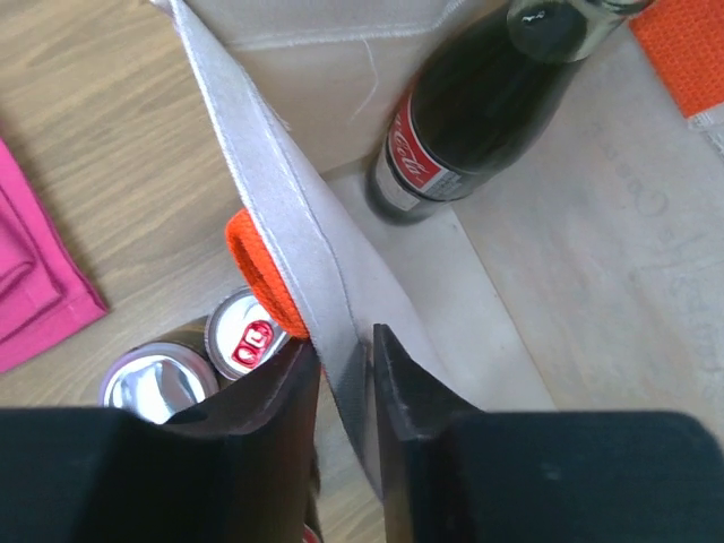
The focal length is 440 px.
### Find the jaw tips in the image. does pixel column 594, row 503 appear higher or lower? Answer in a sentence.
Pixel column 594, row 503 is lower in the image.

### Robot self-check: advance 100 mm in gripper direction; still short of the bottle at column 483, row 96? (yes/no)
no

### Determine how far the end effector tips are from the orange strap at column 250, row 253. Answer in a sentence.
The straight-line distance between the gripper tips and the orange strap at column 250, row 253 is 45 mm.

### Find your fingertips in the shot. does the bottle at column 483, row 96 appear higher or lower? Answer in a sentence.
The bottle at column 483, row 96 is higher in the shot.

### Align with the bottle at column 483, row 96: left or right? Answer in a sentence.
The side of the gripper that the bottle at column 483, row 96 is on is the right.

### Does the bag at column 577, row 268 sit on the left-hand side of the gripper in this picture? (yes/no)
no

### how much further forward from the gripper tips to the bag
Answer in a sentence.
Along the gripper's pointing direction, the bag lies ahead of the fingertips by 97 mm.

